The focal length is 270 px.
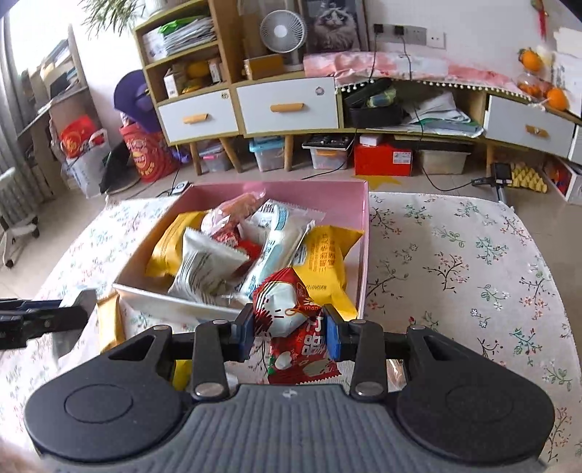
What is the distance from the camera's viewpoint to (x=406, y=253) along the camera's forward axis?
28.0 centimetres

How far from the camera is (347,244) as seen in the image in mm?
257

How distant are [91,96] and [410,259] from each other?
2.021 m

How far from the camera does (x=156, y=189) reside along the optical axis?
1.222 m

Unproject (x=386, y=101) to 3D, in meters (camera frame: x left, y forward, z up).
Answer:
(-0.323, 0.763, 0.484)

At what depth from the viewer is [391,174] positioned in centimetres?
98.0

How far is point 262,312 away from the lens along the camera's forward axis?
0.124m

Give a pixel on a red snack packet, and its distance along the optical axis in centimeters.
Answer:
[287, 320], 12.1 centimeters

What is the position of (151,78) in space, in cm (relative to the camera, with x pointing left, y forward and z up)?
(59.1, 89.0, 72.7)

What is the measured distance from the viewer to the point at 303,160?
113.3 cm

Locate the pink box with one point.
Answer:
(358, 204)

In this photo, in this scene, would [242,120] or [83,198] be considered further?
[83,198]

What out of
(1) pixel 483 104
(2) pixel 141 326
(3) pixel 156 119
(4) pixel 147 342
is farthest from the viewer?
(3) pixel 156 119

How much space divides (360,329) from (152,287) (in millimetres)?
264

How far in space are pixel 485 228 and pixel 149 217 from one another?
1.697 ft

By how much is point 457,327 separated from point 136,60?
1682 mm

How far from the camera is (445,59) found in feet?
2.227

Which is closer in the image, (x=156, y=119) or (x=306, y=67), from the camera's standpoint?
(x=306, y=67)

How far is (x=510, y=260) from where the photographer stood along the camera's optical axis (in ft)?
0.792
